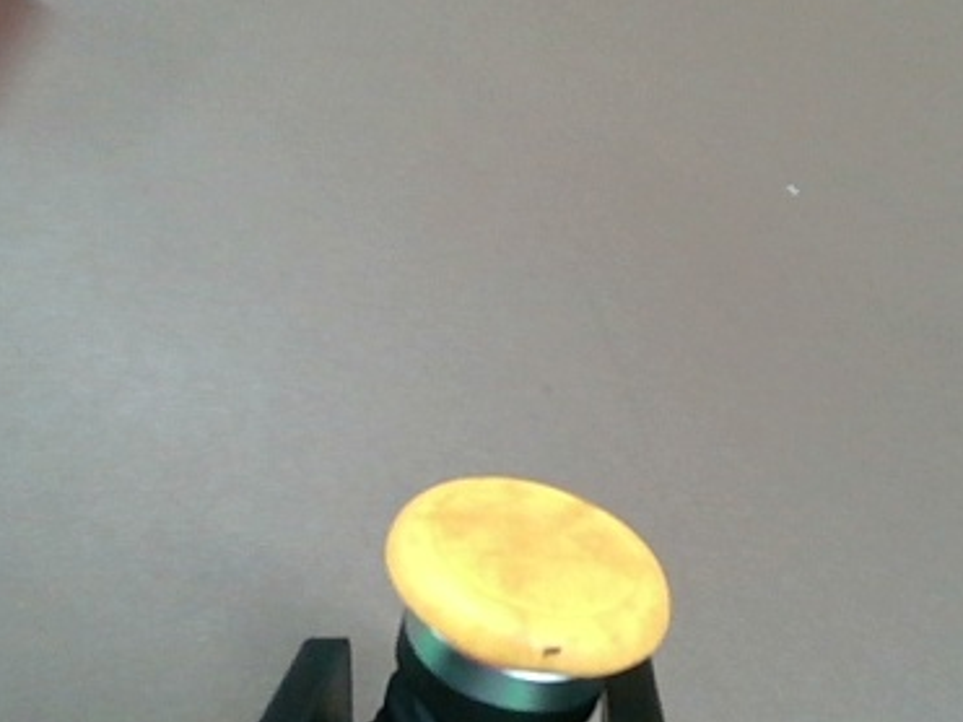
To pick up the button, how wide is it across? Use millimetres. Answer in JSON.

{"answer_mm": 37}

